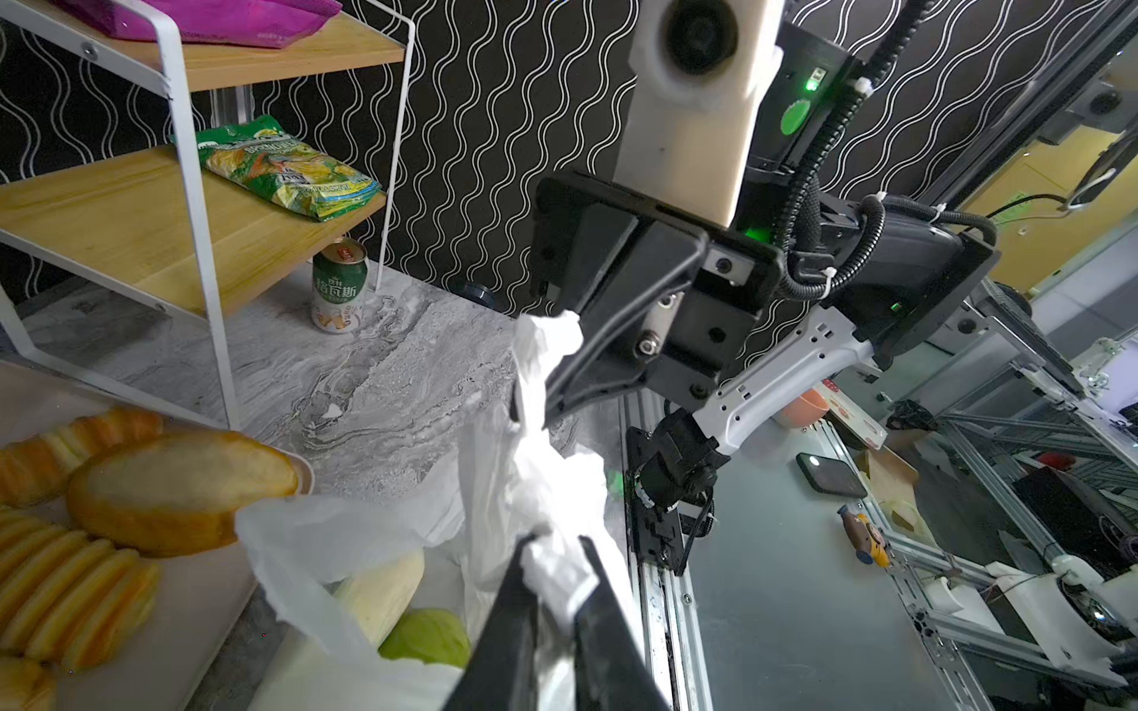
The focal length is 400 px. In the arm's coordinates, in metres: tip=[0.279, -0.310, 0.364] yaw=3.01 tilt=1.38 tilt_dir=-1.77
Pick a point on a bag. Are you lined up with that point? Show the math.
Bag: pixel (255, 23)
Where the gripper would land if it went straight down: (555, 562)
Error right in the image ≈ -0.214 m
Error up in the image ≈ 0.279 m
Image right, in the arm's axes = (cos(yaw), sin(yaw)) = (cos(3.01), sin(3.01)) = (-0.991, 0.131)
Image up, in the arm's axes = (-sin(yaw), cos(yaw)) = (-0.131, -0.991)
Move = error right · image right + error up · image up = -0.214 · (-0.991, 0.131) + 0.279 · (-0.131, -0.991) = (0.176, -0.305) m
New position = tip + move = (0.279, -0.310) + (0.176, -0.305) = (0.455, -0.615) m
Length of the move = √(0.176² + (-0.305)²) = 0.352 m
Lined up (within 0.02 m)? 0.352 ≥ 0.02, so no
